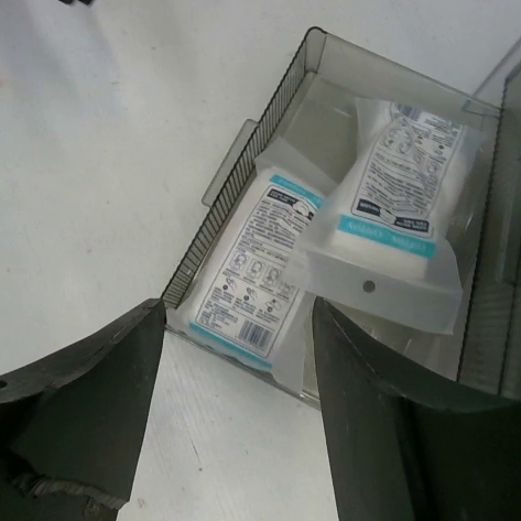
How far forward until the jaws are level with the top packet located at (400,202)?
Approx. 12.5 centimeters.
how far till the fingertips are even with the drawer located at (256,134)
Approx. 19.7 centimeters.
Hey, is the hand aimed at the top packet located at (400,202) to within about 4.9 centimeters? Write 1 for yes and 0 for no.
0
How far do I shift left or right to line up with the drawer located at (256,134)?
Right by 0.5 centimeters.
